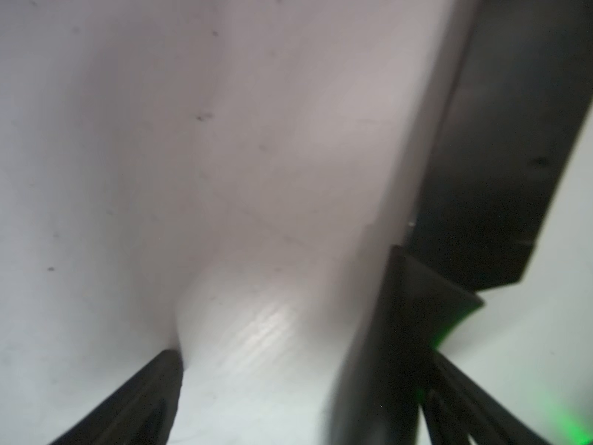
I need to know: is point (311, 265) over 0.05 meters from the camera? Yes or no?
Yes.
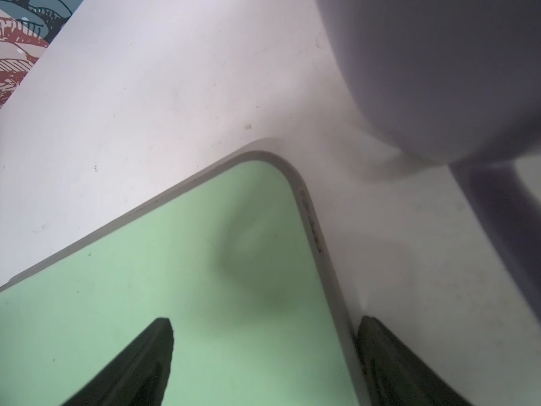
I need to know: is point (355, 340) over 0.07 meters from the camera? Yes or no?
Yes.
